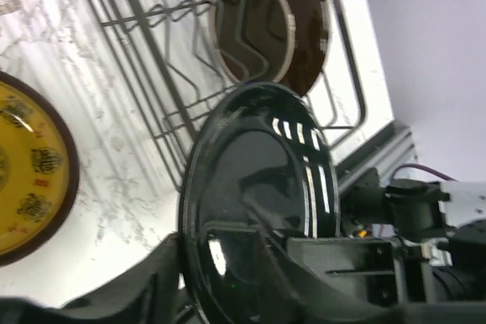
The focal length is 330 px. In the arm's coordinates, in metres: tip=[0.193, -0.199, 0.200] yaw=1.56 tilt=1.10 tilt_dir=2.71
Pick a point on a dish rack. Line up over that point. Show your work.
Dish rack: pixel (160, 45)
Where the gripper would land: (205, 238)
Offset right in the picture ≈ 0.067 m (measured in the arm's xy plane; from this camera angle, the point appears left of the landing spot)
Offset up in the picture ≈ 0.194 m
Picture right, in the arm's axes = (cos(yaw), sin(yaw)) = (cos(1.56), sin(1.56)) = (0.011, 1.000)
Picture up, in the arm's axes = (-sin(yaw), cos(yaw)) = (-1.000, 0.011)
Move = offset right × picture right + offset up × picture up = 0.067 × (0.011, 1.000) + 0.194 × (-1.000, 0.011) = (-0.193, 0.069) m
New position = tip + move = (0.193, -0.199) + (-0.193, 0.069) = (0.000, -0.130) m
Distance to move = √((-0.193)² + 0.069²) = 0.205 m
Lined up already (within 0.02 m)? 0.205 ≥ 0.02, so no
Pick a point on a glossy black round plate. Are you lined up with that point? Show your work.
Glossy black round plate: pixel (259, 169)
Where the gripper would land: (205, 238)
Offset right in the picture ≈ 0.045 m
Offset up in the picture ≈ 0.038 m
Picture right, in the arm's axes = (cos(yaw), sin(yaw)) = (cos(1.56), sin(1.56)) = (0.011, 1.000)
Picture up, in the arm's axes = (-sin(yaw), cos(yaw)) = (-1.000, 0.011)
Move = offset right × picture right + offset up × picture up = 0.045 × (0.011, 1.000) + 0.038 × (-1.000, 0.011) = (-0.038, 0.045) m
New position = tip + move = (0.193, -0.199) + (-0.038, 0.045) = (0.155, -0.154) m
Distance to move = √((-0.038)² + 0.045²) = 0.059 m
Lined up (within 0.02 m)? 0.059 ≥ 0.02, so no
